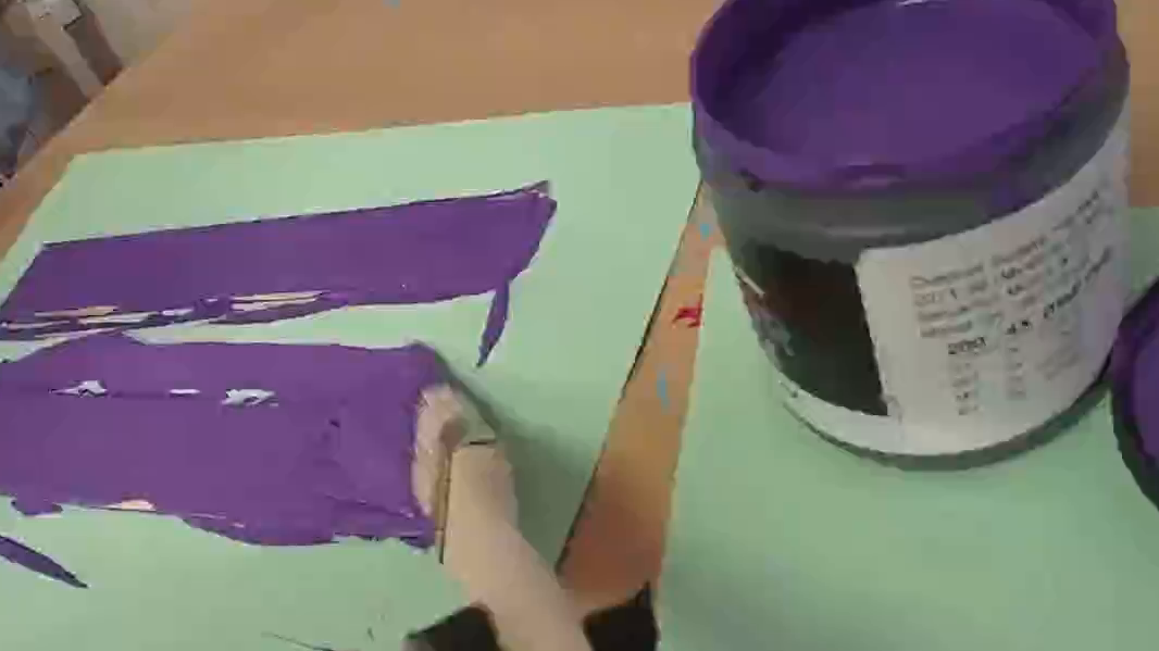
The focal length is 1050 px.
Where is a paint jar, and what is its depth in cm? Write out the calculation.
Pixel: (907, 104)
Endpoints: (710, 190), (1125, 190)
Size in pixels = 1125 − 710 = 415 px
Physical size ≈ 6.6 cm
Depth = focal length × physical size / size in pixels = 1050 × 6.6 / 415 = 16.7 cm
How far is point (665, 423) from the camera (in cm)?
23.3
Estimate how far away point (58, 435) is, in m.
0.309
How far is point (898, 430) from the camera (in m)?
0.192
